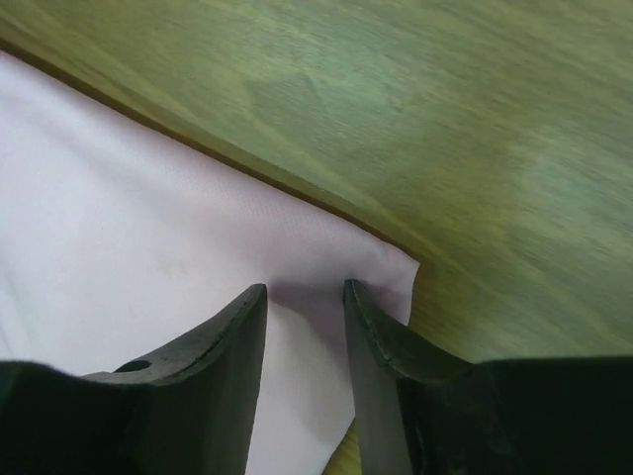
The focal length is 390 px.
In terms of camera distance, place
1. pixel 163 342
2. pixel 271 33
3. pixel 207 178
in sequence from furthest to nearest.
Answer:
1. pixel 163 342
2. pixel 207 178
3. pixel 271 33

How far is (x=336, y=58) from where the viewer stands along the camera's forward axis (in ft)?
0.42

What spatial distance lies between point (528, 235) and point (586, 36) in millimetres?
58

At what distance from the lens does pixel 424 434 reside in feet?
0.17

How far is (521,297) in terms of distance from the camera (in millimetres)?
131

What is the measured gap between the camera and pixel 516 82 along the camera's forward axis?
11.4cm

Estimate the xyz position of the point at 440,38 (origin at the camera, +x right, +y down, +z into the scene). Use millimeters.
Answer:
(37, -61, 118)

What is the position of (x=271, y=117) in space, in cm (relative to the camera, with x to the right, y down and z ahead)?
(-1.7, -4.5, 14.3)

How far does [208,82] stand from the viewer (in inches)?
5.80

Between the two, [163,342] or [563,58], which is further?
[163,342]

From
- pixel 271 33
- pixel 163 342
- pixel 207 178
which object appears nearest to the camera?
pixel 271 33

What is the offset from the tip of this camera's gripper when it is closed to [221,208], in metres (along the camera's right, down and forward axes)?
(-0.033, -0.032, 0.006)

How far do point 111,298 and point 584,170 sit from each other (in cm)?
20.4

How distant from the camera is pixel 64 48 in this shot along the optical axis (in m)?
0.17

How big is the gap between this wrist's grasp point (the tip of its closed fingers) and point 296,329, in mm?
20

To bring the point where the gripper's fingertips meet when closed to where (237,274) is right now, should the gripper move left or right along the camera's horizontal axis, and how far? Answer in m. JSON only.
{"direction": "left", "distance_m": 0.028}

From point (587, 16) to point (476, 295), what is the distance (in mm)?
88

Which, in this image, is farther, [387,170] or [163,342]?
[163,342]

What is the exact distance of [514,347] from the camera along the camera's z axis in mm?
137

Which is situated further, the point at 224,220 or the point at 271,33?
the point at 224,220

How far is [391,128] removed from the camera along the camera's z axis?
130mm

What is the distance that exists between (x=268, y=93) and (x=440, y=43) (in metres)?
0.06

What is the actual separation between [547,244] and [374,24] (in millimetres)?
89

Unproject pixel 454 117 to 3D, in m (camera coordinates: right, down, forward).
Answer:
(0.043, -0.039, 0.123)

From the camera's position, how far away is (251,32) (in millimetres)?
136

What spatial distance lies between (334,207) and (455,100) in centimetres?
5.4

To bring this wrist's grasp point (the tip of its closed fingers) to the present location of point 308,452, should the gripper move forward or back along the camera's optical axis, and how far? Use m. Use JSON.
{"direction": "forward", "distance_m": 0.028}
